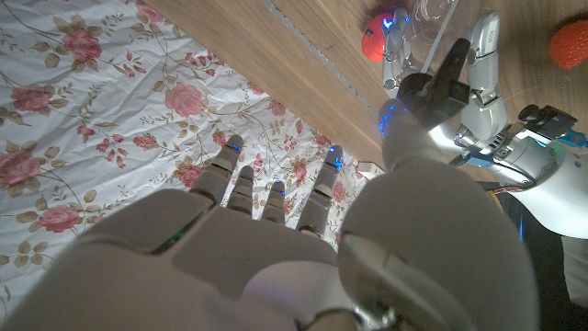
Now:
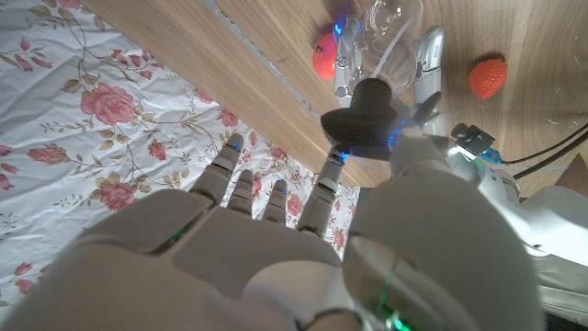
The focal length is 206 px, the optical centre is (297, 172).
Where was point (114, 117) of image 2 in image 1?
[187, 110]
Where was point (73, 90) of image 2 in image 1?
[159, 89]
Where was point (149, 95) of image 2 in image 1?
[213, 90]
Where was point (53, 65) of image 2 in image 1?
[147, 70]
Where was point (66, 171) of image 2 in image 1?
[156, 155]
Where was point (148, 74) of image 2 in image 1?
[212, 71]
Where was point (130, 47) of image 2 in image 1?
[199, 49]
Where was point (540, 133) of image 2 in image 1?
out of view
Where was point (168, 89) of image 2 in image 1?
[228, 84]
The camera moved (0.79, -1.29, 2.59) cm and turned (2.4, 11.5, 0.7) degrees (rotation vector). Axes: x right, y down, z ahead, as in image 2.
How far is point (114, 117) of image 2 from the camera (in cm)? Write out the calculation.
Match in image 1: (187, 110)
Lens distortion: small
With the camera's turn undone = (187, 110) rotated by (-2.4, -11.5, -0.7) degrees = (128, 113)
Disparity in x = 128 - 114 = 14 px
Pixels from centre = 128 - 297 = -169 px
Depth = (focal length * move right - pixels from centre * move ahead) / disparity = (206 * 0.79 - (-169) * 2.59) / 14 = (162.74 - (-437.71)) / 14 = 600.45 / 14 = 42.9 cm
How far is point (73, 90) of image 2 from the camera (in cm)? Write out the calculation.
Match in image 1: (159, 89)
Lens distortion: small, but non-square pixels can throw off triangulation
Depth by eye ~ 38.5 cm
